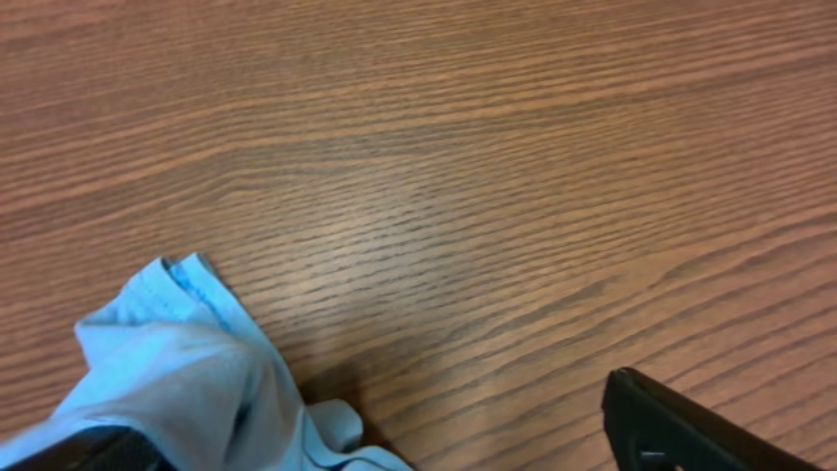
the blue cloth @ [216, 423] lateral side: left
